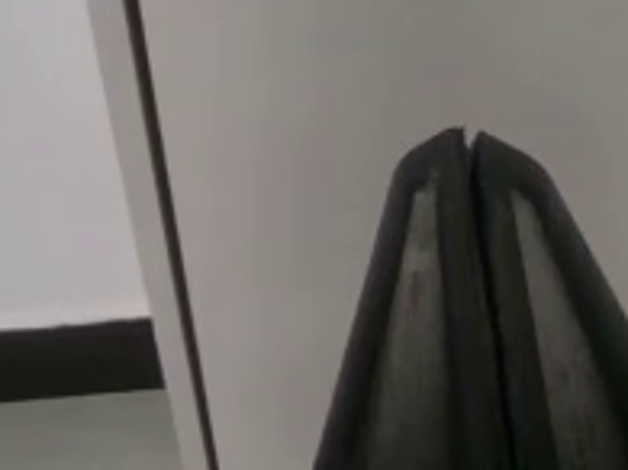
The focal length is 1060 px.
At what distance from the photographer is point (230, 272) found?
10.47 inches

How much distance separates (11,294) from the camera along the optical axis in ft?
2.15

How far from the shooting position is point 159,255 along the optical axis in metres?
0.26

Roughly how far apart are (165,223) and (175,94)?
3.7cm

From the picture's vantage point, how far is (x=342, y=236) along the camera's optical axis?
266mm

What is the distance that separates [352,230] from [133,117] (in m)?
0.06

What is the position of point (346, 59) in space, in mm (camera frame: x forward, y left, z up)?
(230, -7, 38)

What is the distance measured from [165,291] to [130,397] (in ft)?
1.51

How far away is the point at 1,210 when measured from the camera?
613 millimetres

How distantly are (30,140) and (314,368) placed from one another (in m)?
0.33

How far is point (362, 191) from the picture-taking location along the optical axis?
0.841 ft

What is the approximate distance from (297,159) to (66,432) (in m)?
0.49

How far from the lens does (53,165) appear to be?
1.950 feet

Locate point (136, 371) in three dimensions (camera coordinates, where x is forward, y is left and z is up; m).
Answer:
(0.702, 0.115, -0.089)

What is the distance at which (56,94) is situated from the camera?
22.16 inches

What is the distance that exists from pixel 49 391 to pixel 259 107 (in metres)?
0.51

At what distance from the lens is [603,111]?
10.17 inches

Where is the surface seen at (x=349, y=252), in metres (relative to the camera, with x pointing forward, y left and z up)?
(0.270, -0.009, -0.004)
